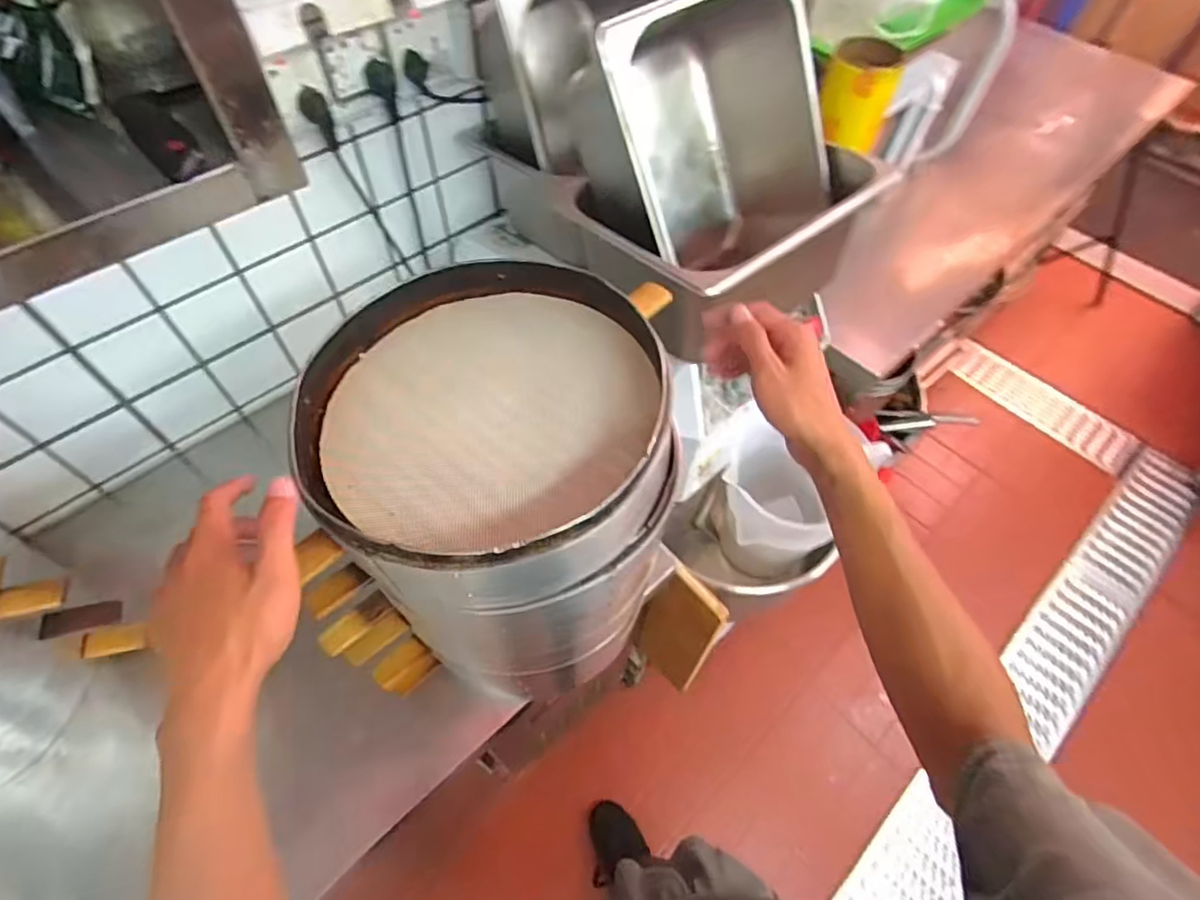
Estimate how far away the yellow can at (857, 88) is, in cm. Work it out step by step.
Opposite edges: (875, 37), (836, 145)
Physical size ≈ 14.6 cm
Size in the image = √((875 − 836)² + (145 − 37)²) = 115 px
Focal length ≈ 600 px
Depth = focal length × physical size / size in the image = 600 × 14.6 / 115 = 76.2 cm
